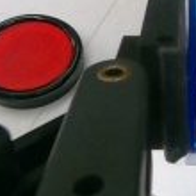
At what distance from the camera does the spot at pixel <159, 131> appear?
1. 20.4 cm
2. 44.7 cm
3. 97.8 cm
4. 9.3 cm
4. 9.3 cm
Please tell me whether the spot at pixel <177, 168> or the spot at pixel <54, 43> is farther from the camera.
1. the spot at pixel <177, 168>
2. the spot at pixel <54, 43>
2. the spot at pixel <54, 43>
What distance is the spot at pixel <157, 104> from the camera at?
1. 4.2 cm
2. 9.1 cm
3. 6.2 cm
2. 9.1 cm
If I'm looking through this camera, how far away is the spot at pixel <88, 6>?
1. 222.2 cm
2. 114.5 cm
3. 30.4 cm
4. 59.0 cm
3. 30.4 cm
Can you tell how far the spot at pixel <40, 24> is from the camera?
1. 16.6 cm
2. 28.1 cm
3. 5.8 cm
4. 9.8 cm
2. 28.1 cm
